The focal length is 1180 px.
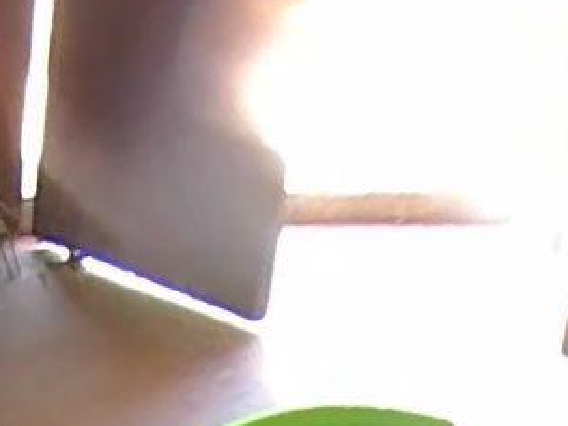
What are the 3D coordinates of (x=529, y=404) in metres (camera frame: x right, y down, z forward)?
(0.441, 0.346, 2.245)

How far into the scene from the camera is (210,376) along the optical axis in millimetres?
2139

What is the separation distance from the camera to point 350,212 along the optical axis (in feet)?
9.575

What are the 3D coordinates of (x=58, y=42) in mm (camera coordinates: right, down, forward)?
(-504, -383, 2598)

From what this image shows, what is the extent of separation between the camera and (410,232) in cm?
296.9

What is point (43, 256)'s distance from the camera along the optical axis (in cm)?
255.9

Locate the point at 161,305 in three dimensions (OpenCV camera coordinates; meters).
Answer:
(-0.247, 0.184, 2.366)

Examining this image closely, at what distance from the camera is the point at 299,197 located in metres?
2.918

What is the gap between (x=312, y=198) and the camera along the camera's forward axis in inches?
114.91

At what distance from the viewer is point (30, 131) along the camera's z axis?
8.648 ft

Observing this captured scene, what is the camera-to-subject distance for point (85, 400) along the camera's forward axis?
1919mm

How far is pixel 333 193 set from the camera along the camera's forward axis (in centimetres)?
290.1
